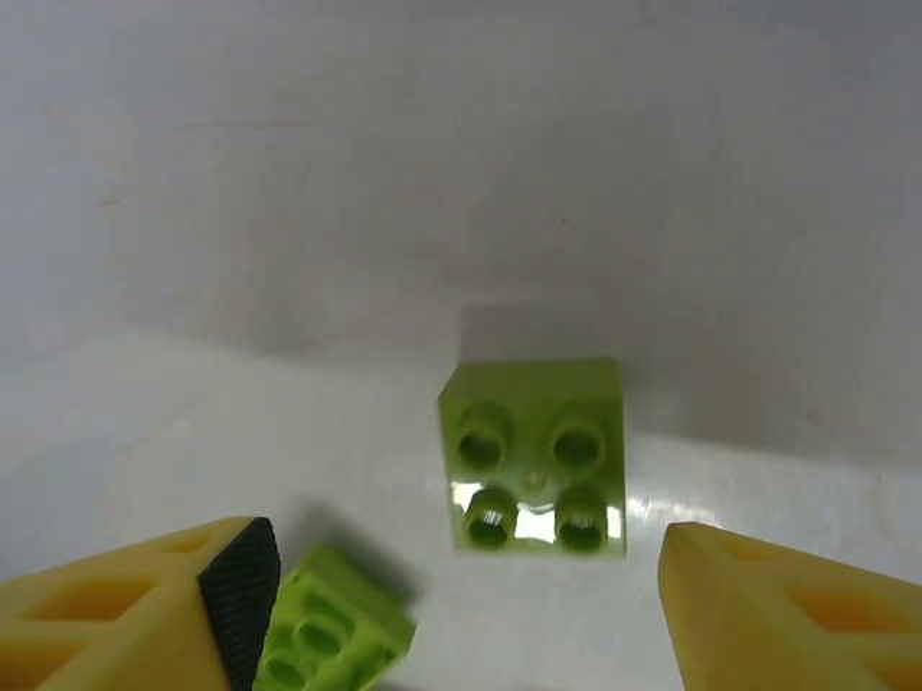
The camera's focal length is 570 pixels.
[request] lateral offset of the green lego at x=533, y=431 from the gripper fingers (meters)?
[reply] 0.012 meters to the right
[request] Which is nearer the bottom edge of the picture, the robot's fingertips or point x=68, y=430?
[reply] The robot's fingertips
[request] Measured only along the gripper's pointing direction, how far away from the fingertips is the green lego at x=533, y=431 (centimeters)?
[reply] Approx. 1.2 centimeters
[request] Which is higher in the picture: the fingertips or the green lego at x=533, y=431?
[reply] The green lego at x=533, y=431
